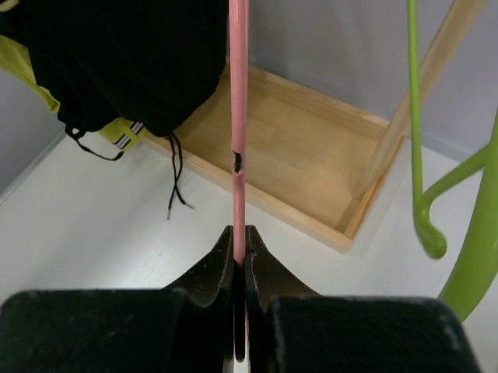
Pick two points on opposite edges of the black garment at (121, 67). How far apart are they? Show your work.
Physical span ≈ 24.3 cm
Edges: (33, 67), (223, 67)
Span in the image = 223 - 33 = 190 px
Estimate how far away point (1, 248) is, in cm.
57.4
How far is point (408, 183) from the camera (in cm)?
53.3
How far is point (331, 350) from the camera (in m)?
0.030
